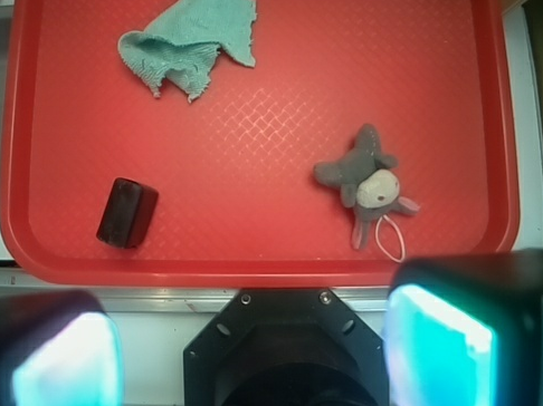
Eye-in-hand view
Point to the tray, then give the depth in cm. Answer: (x=285, y=76), 32.3 centimeters
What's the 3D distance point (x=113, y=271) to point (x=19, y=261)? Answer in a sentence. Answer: Going straight from point (x=113, y=271) to point (x=19, y=261) covers 7.9 centimeters.
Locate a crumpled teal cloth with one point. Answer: (x=189, y=39)
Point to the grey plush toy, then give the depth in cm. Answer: (x=370, y=177), 28.5 centimeters
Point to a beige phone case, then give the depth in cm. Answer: I don't see a beige phone case.
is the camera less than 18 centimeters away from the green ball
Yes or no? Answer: This photo doesn't show any green ball.
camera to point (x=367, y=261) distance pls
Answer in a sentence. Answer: Measured from the camera, point (x=367, y=261) is 31.1 centimeters away.
